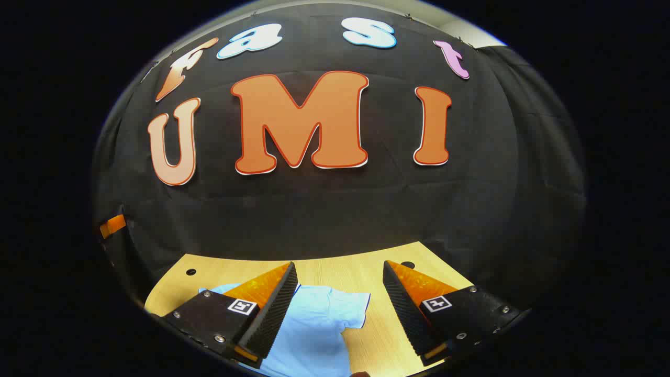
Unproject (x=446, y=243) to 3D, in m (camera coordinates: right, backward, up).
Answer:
(0.442, -0.542, -0.230)

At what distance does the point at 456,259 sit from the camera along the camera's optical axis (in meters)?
0.500

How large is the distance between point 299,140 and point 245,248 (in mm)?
441

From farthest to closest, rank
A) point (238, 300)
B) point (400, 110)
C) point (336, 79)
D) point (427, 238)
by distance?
point (427, 238) → point (400, 110) → point (336, 79) → point (238, 300)

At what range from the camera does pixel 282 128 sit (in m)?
0.361

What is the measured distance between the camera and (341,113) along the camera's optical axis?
37.2cm

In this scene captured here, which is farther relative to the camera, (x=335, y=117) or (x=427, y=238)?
(x=427, y=238)

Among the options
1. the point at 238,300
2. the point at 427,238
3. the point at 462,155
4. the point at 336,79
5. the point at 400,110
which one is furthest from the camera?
the point at 427,238

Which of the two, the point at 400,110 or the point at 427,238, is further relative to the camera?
the point at 427,238

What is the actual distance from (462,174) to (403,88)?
0.408m

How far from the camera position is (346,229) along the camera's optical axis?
510 millimetres

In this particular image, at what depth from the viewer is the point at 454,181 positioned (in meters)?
0.508

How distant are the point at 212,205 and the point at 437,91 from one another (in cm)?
82.9

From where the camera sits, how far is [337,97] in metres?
0.355

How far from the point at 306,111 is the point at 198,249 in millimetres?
665

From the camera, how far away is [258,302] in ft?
0.239

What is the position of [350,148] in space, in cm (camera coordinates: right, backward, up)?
(3.8, -40.8, 12.6)

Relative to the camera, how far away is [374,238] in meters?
0.541

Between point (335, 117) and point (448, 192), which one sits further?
point (448, 192)

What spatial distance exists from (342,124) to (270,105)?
0.188 meters

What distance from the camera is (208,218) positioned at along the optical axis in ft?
1.380

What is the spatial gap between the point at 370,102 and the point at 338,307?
1.932 ft

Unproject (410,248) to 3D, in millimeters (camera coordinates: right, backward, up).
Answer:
(275, -546, -233)
